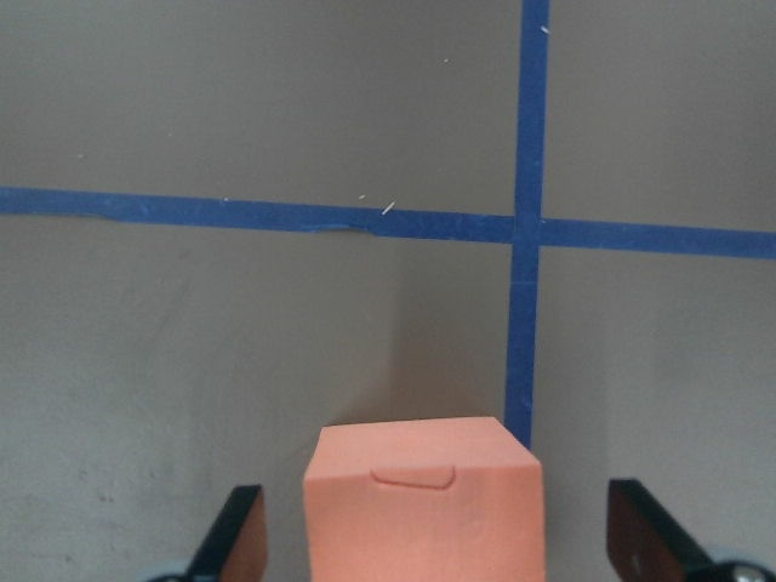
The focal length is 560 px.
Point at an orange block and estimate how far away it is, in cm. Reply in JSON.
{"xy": [434, 500], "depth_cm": 14.0}
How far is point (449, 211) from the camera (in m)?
0.20
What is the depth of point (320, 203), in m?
0.20
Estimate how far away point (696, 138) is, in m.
0.20
